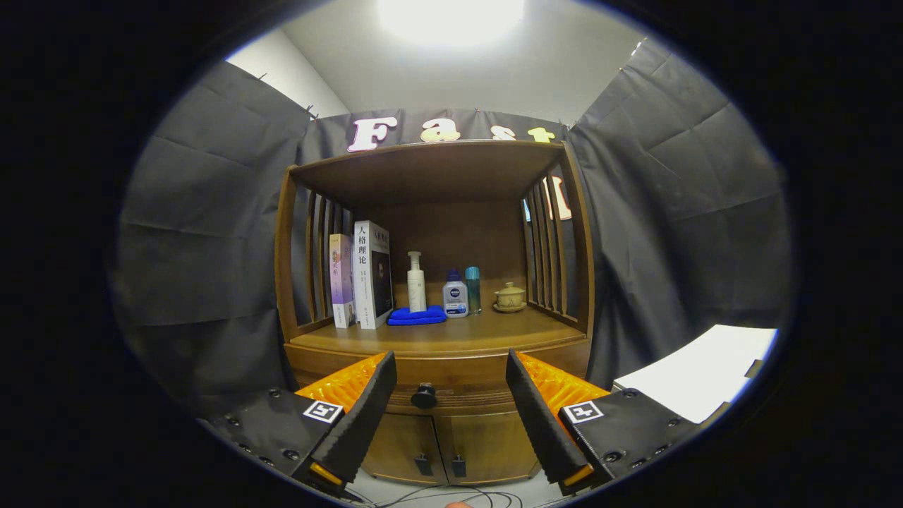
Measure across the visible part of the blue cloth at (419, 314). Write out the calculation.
Actual size: about 12.5 cm
Edges: (390, 317), (444, 313)
Size in pixels = sqrt((444 - 390)^2 + (317 - 313)^2) = 54 px
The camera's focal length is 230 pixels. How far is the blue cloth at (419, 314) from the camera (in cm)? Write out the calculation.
Distance = focal length * actual size / size in pixels = 230 * 12.5 / 54 = 53.2 cm
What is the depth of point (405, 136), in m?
1.168
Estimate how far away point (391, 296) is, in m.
0.606
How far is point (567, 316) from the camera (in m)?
0.408
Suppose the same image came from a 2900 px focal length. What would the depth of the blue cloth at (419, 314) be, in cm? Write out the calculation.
Distance = focal length * actual size / size in pixels = 2900 * 12.5 / 54 = 671.3 cm
